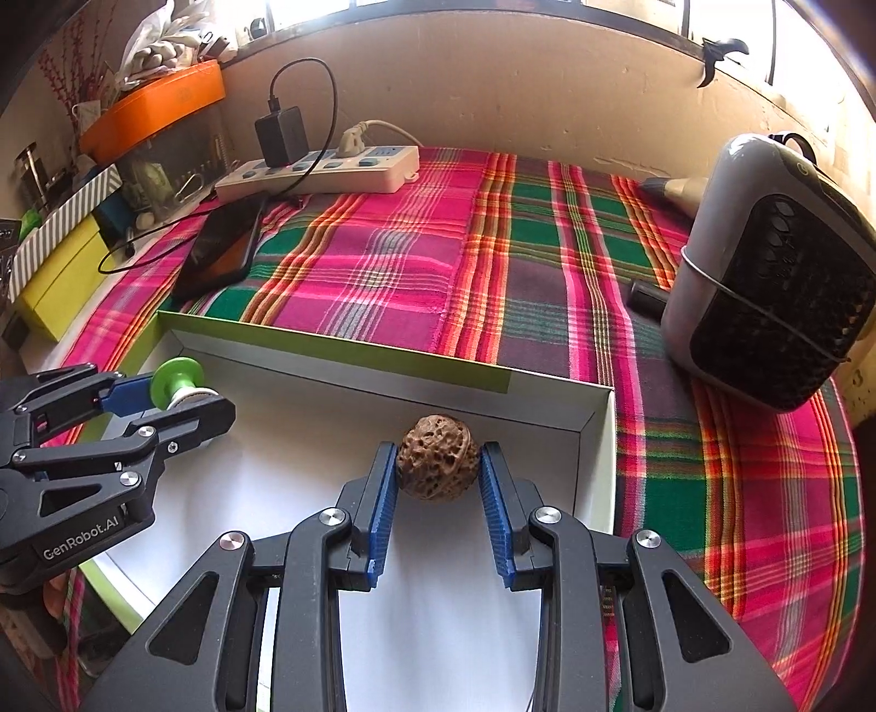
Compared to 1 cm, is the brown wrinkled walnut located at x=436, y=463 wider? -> Yep
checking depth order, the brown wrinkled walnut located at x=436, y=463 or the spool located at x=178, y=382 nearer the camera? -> The brown wrinkled walnut
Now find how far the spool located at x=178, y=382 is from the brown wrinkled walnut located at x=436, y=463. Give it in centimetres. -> About 13.1 cm
